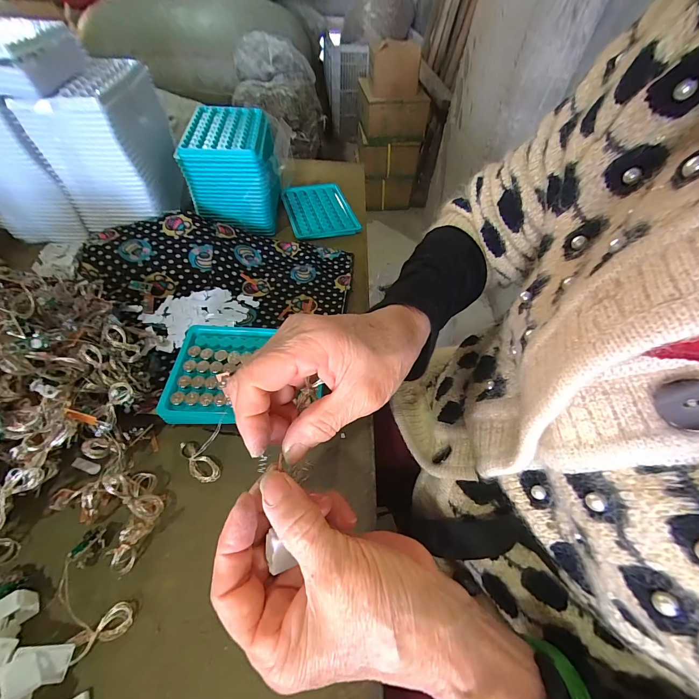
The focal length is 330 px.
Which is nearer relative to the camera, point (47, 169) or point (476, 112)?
point (47, 169)

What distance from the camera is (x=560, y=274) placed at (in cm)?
19.7

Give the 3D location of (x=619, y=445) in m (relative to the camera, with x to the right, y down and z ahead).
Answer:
(0.114, 0.041, 0.139)

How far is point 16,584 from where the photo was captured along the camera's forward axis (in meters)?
0.206

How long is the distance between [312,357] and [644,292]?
13.5 centimetres

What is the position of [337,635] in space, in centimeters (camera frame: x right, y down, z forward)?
(-0.5, 12.4, 14.2)

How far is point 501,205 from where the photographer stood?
0.925 ft

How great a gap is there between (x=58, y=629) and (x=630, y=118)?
437mm

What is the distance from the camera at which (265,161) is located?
0.374 meters

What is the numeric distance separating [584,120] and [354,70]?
2.723 metres

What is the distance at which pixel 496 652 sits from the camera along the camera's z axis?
16.2cm

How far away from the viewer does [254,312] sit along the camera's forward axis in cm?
36.3

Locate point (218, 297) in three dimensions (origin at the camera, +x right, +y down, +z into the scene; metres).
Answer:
(-0.149, -0.059, 0.371)

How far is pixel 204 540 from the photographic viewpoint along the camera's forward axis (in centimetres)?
23.9

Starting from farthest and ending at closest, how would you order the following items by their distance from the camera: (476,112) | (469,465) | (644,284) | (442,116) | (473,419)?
(442,116) > (476,112) > (469,465) > (473,419) > (644,284)

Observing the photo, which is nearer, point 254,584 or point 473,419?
point 254,584

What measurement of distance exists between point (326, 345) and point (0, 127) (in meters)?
0.413

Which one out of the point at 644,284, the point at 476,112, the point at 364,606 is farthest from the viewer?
the point at 476,112

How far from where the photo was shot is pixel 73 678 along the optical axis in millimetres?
191

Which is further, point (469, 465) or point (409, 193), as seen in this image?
point (409, 193)

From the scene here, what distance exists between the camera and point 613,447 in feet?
0.459

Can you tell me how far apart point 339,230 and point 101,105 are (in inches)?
10.93

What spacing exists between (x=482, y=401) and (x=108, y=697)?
28.7 cm
